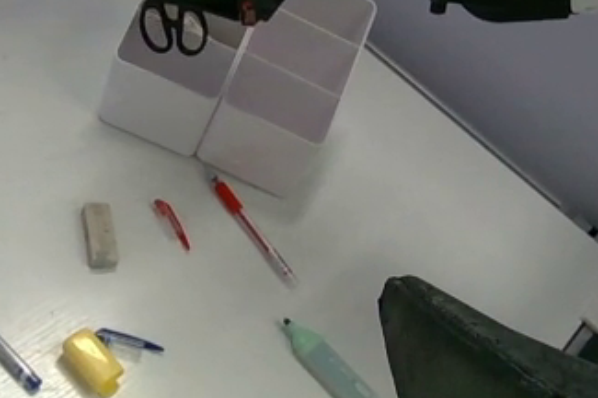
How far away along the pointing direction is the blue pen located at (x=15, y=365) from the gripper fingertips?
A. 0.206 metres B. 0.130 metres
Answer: B
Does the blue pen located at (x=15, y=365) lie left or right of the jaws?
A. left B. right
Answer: A
